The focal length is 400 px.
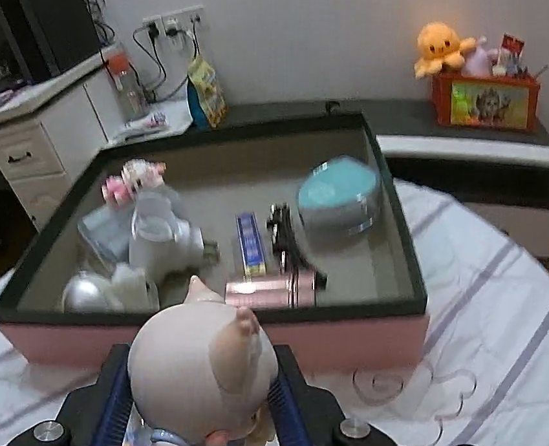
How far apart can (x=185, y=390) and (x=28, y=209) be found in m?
1.419

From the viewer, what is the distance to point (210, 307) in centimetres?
9.3

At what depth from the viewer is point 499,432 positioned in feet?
0.555

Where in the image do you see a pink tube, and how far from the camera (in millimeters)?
(271, 295), 212 millimeters

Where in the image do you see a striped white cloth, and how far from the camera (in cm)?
(497,363), 20.2 cm

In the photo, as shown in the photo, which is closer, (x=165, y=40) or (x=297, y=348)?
(x=297, y=348)

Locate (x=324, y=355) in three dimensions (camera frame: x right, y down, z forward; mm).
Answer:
(29, 72, 209)

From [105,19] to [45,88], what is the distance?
0.464 meters

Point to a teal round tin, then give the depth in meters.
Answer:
(339,198), 0.291 meters

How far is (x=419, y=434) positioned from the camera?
0.591ft

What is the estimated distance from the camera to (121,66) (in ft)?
4.147

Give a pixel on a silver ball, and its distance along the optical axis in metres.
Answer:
(86, 295), 0.237 metres

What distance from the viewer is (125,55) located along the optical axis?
1.274 meters

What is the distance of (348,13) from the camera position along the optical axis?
44.55 inches

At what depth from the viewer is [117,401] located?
0.082 m

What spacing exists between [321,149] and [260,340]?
1.009 ft

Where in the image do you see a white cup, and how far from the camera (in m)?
[158,244], 0.265 m

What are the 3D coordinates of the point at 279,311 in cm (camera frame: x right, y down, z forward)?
(0.3, 4.3, 19.2)

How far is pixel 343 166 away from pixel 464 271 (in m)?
0.126

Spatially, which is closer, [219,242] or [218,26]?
[219,242]

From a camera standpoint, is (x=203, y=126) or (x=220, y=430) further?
(x=203, y=126)

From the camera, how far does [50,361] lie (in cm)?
24.1
